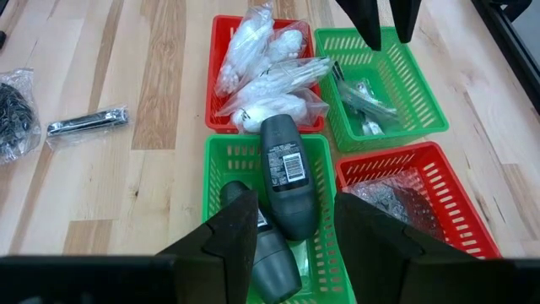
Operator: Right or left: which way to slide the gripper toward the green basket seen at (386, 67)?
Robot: Right.
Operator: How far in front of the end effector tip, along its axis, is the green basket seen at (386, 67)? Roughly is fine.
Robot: 28 centimeters.
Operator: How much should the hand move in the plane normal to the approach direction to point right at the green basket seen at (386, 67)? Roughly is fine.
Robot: Right by 14 centimeters, then up by 4 centimeters.
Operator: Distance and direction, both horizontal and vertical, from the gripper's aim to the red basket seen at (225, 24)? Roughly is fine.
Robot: Left by 6 centimeters, then up by 9 centimeters.
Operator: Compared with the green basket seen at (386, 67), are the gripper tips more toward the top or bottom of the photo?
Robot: Bottom.
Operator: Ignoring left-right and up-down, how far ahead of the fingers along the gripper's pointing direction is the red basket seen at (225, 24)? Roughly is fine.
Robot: 26 centimeters.
